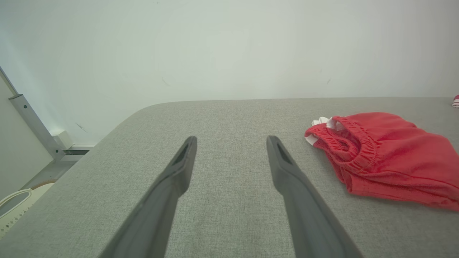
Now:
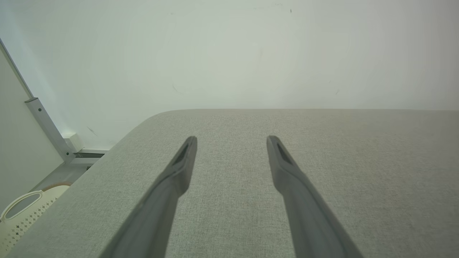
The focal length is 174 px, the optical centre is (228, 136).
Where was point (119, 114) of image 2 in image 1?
[108, 108]
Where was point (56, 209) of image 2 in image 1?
[40, 204]
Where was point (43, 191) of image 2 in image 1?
[32, 189]
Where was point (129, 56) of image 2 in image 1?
[115, 48]
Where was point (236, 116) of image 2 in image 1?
[226, 106]
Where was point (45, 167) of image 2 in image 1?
[34, 165]
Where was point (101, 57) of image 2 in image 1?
[86, 49]
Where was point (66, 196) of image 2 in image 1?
[51, 191]
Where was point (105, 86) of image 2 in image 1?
[92, 80]
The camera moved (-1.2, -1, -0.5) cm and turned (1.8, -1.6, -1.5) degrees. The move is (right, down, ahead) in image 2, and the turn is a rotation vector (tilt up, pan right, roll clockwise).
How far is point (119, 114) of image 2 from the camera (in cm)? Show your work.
Match in image 1: (108, 108)
Lens distortion: small
With the camera's turn undone = (108, 108) rotated by (-1.8, 1.6, 1.5) degrees = (116, 111)
Parallax in x = 116 - 119 = -3 px, too small to triangulate
Estimated depth ~ 76.2 cm
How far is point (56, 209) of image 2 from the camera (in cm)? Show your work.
Match in image 1: (40, 204)
Lens distortion: too large to triangulate
Estimated depth ~ 25.4 cm
